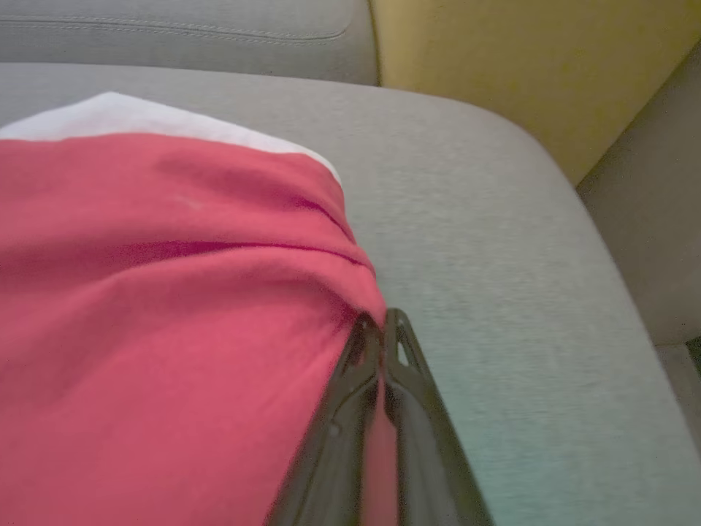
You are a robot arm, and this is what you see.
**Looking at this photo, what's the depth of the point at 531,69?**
34.5cm.

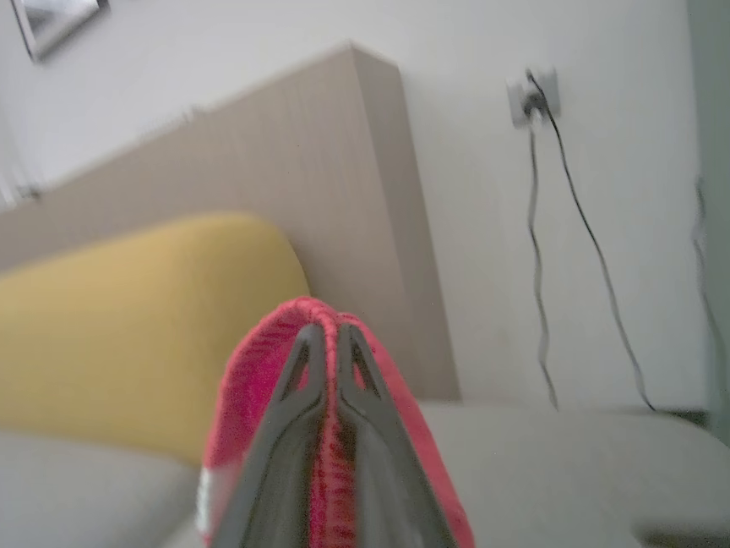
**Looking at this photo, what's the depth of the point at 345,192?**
77.5cm.

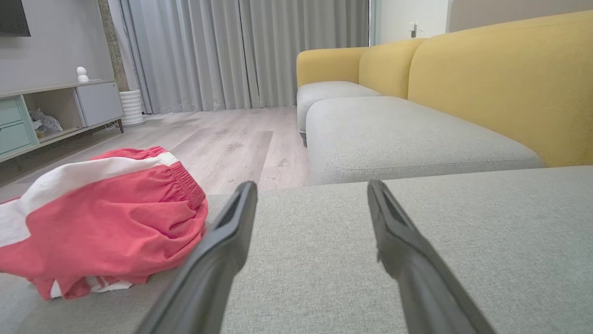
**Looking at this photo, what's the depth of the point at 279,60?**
355.7cm.

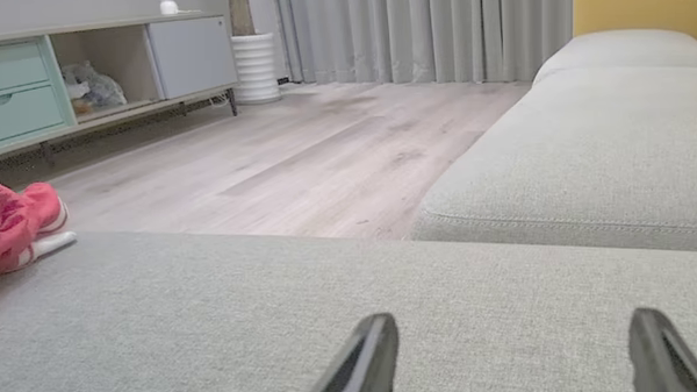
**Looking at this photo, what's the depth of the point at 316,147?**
250.1cm.

